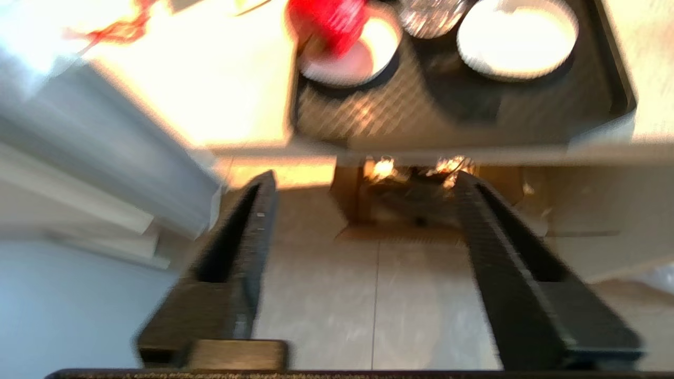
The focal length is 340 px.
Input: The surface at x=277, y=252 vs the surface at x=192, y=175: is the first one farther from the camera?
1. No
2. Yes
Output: 2
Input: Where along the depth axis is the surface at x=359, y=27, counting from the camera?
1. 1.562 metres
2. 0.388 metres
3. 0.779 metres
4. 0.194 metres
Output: 2
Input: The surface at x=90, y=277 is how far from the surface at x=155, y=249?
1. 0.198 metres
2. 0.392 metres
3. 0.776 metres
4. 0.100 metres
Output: 2
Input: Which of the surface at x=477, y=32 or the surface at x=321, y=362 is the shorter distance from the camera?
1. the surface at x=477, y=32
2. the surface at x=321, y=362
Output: 1
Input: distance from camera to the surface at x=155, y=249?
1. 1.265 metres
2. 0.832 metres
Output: 1
